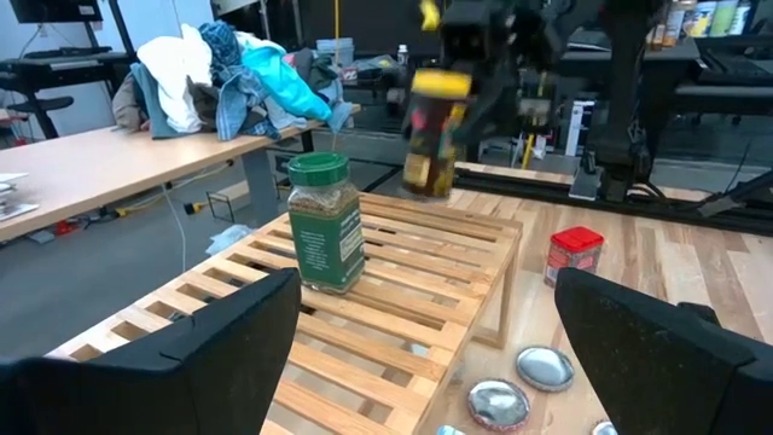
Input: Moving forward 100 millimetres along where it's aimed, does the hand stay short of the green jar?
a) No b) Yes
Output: b
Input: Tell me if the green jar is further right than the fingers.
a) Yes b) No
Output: b
